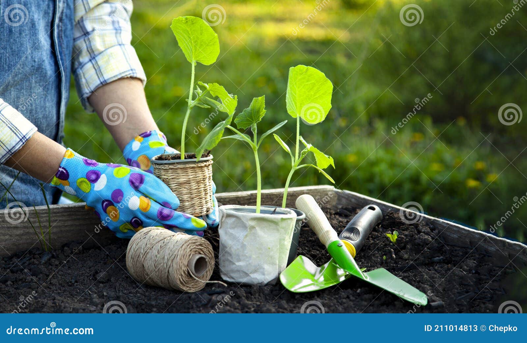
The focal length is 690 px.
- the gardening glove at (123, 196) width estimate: 9 cm
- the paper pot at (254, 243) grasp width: 10 cm
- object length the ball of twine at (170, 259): 11 cm
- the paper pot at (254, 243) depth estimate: 86 cm
